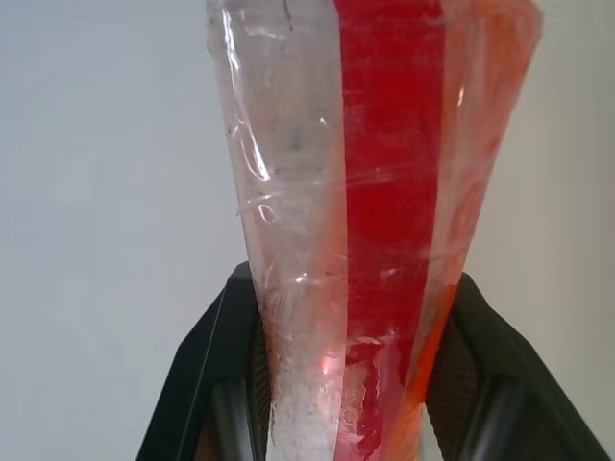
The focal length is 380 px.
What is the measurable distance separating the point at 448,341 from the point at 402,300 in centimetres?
1.1

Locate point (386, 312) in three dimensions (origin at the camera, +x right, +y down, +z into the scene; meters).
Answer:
(0.013, 0.014, 0.064)

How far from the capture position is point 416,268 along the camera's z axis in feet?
0.204

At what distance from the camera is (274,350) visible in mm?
71

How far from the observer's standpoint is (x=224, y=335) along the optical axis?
0.064 m

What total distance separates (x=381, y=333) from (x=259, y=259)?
0.081 feet

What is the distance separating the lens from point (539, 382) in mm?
62

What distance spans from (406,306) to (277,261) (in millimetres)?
23

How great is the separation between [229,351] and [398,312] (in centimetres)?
2.9

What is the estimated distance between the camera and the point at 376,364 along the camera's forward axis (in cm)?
6.8

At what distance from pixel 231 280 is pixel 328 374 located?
0.99 inches

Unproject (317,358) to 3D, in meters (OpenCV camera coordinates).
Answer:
(0.001, 0.023, 0.068)

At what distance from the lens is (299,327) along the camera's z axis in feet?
0.219

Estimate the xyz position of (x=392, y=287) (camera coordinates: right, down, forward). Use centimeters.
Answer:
(1.3, 0.9, 6.2)

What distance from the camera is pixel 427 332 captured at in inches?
2.65

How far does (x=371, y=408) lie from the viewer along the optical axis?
0.073 metres

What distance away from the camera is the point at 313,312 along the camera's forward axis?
0.065 meters

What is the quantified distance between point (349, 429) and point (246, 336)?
0.031 m
